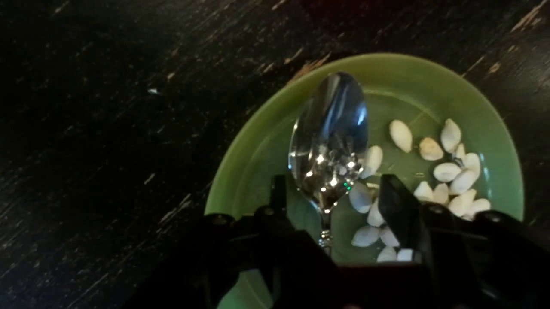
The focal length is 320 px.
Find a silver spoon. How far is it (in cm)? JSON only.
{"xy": [330, 133], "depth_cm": 15.2}
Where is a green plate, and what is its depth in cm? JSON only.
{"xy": [447, 88], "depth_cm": 17.9}
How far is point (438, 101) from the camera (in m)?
0.18
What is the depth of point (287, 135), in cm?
17.1
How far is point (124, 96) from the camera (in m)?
0.15
